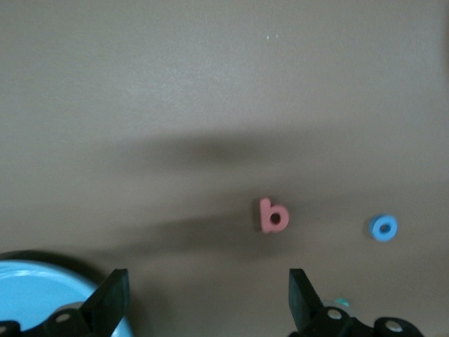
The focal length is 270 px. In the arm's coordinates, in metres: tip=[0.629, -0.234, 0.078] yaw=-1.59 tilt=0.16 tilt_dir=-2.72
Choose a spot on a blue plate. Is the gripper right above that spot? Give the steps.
Blue plate: at (31, 298)
Going straight down, the gripper lands at: (208, 217)
Gap right in the image: about -0.163 m
Gap up in the image: about -0.067 m
Image right, in the arm's axes = (cos(yaw), sin(yaw)) = (cos(-1.59), sin(-1.59)) = (-0.019, -1.000)
Image up, in the arm's axes = (-sin(yaw), cos(yaw)) = (1.000, -0.019)
Move = gap right * image right + gap up * image up = -0.163 * (-0.019, -1.000) + (-0.067) * (1.000, -0.019) = (-0.064, 0.164) m
New position = tip + move = (0.629, -0.234) + (-0.064, 0.164) = (0.565, -0.070) m
Distance to move = sqrt((-0.064)^2 + 0.164^2) = 0.176 m
Lined up (within 0.02 m)? 0.176 >= 0.02, so no
